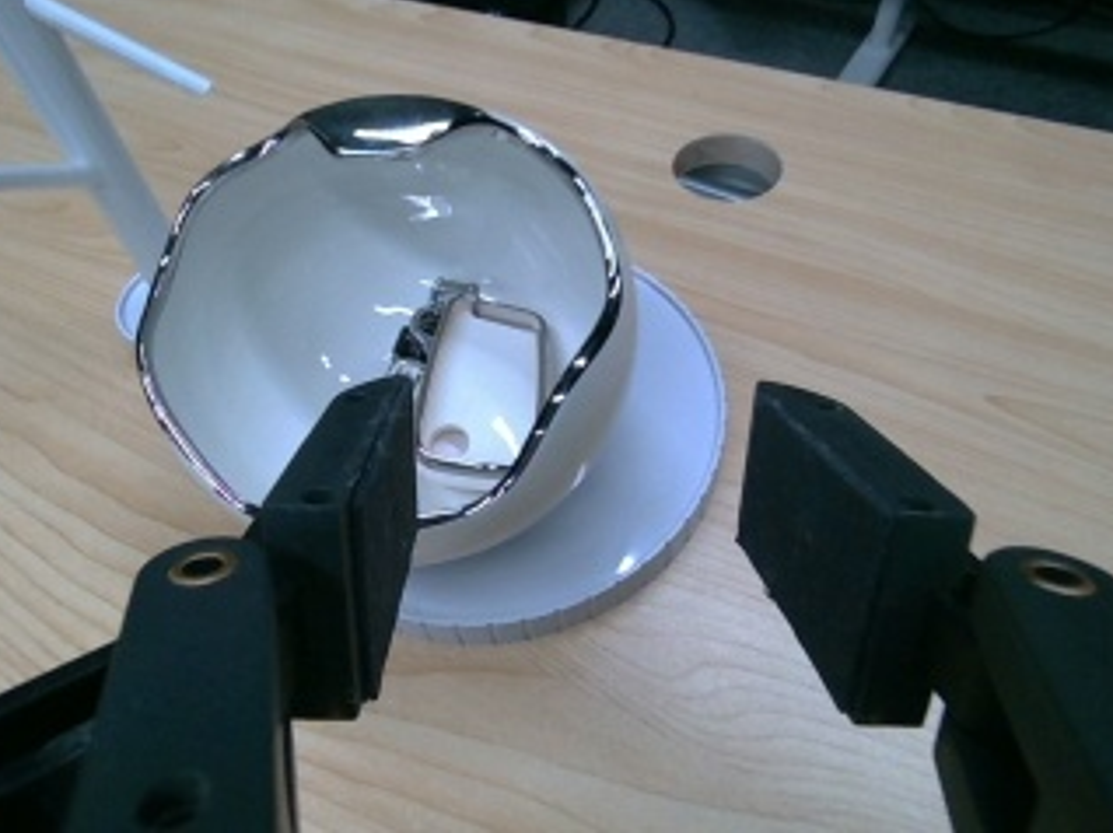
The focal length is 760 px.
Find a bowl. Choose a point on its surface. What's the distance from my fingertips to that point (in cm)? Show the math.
Where the fingertips would meet: at (580, 457), depth: about 11.2 cm
Bowl: at (393, 243), depth: about 25.7 cm
Forward = object depth - fingertip depth = 25.7 - 11.2 = 14.5 cm
Right of the fingertips: about -5.1 cm
Down from the fingertips: about -6.4 cm
Straight-line distance = sqrt(forward^2 + right^2 + down^2) = sqrt(14.5^2 + (-5.1)^2 + (-6.4)^2) = 16.6 cm
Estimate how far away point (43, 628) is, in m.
0.254
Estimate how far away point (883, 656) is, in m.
0.077
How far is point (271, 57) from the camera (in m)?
0.451
